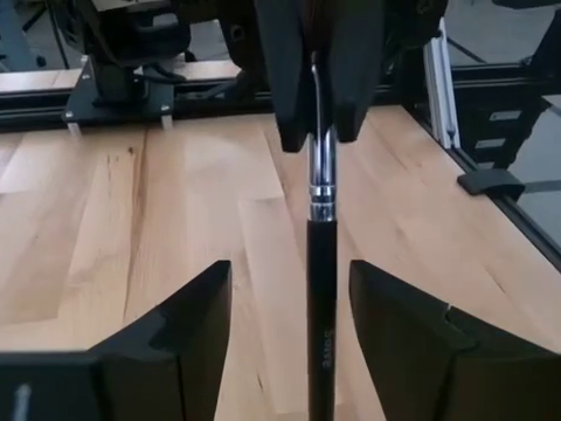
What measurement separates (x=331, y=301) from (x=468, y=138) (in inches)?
20.90

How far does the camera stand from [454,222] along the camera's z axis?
340mm

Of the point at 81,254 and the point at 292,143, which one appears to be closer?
the point at 292,143

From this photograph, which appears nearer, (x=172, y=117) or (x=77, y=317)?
(x=77, y=317)

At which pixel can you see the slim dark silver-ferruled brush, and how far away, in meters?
(317, 281), 0.095 meters

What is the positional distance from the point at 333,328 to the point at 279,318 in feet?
0.543

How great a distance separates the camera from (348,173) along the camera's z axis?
0.387 meters

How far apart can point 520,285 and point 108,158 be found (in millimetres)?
389

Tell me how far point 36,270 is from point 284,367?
7.85 inches

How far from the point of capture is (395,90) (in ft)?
1.615

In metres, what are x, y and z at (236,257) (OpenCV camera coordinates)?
(-0.035, 0.037, 0.296)

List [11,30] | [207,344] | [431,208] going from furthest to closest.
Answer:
[11,30], [431,208], [207,344]

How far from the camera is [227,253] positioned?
30.0cm

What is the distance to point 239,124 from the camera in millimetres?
449

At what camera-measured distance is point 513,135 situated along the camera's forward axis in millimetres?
563

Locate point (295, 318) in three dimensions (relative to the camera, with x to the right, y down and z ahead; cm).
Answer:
(1.0, 7.4, 25.9)

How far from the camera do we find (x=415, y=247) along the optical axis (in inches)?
12.42

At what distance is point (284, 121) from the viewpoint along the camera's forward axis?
0.085 m
